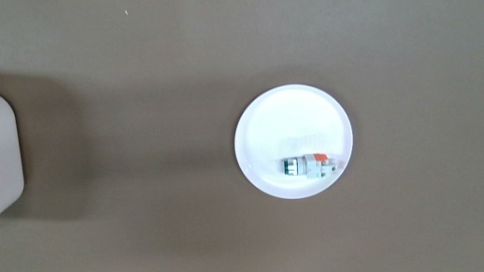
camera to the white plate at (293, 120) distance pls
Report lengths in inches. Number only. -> 23
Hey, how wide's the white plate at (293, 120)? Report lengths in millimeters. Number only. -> 187
